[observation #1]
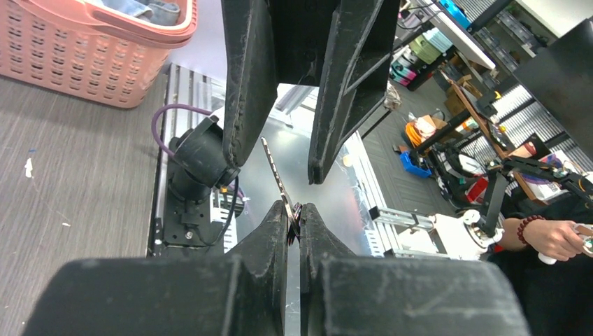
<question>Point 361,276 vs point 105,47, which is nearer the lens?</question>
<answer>Point 361,276.</answer>
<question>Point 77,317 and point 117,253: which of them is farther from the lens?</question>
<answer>Point 117,253.</answer>
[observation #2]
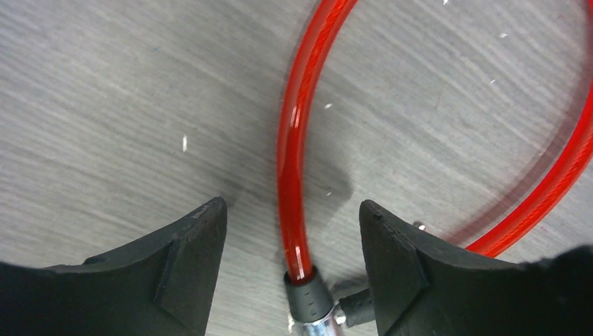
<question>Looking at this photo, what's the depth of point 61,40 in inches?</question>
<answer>Around 4.6 inches.</answer>
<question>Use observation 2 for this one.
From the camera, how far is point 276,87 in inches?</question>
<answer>Around 5.3 inches.</answer>
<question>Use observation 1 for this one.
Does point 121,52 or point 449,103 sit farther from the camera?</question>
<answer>Point 449,103.</answer>
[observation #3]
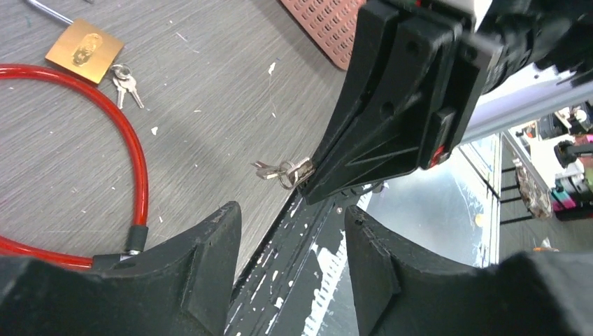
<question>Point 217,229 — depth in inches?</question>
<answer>Around 3.9 inches.</answer>
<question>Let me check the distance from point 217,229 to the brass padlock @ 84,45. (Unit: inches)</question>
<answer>Around 13.3 inches.</answer>
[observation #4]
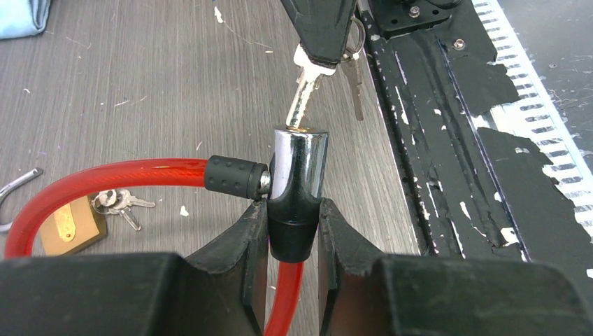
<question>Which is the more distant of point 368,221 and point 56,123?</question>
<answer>Point 56,123.</answer>
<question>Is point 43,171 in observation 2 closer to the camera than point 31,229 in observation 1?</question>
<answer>Yes.</answer>
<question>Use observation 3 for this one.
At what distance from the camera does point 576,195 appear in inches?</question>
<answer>Around 147.2 inches.</answer>
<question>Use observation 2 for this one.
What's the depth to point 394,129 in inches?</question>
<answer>Around 5.9 inches.</answer>
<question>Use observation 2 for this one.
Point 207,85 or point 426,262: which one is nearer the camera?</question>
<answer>Point 426,262.</answer>
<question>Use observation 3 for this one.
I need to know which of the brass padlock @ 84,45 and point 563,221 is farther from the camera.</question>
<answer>Point 563,221.</answer>
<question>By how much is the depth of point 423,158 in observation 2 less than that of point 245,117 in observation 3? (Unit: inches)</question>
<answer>11.3 inches.</answer>
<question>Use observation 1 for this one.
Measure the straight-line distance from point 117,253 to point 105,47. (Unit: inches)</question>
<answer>Around 10.8 inches.</answer>
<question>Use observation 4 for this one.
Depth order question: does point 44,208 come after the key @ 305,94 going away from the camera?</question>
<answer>Yes.</answer>
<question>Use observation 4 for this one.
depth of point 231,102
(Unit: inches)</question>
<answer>Around 12.0 inches.</answer>
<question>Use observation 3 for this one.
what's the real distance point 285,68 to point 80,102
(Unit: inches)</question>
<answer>Around 12.5 inches.</answer>
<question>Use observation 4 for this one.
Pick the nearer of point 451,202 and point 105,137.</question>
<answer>Point 451,202.</answer>
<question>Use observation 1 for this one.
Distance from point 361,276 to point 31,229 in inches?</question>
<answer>Around 17.7 inches.</answer>
